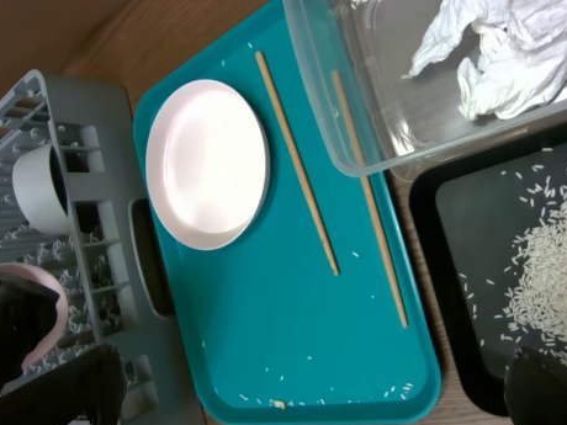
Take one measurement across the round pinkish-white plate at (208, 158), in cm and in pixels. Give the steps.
Physical size ≈ 18.6 cm
Edges: (207, 80), (207, 249)
Apparent size = 249 - 80 = 169 px
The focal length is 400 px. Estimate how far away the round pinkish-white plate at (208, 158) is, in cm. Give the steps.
Distance = focal length × physical size / apparent size = 400 × 18.6 / 169 = 44.0 cm
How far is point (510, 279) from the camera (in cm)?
30.8
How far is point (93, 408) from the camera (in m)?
0.082
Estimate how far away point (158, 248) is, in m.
0.514
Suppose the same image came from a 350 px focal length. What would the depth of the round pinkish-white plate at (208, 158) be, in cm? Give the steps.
Distance = focal length × physical size / apparent size = 350 × 18.6 / 169 = 38.5 cm
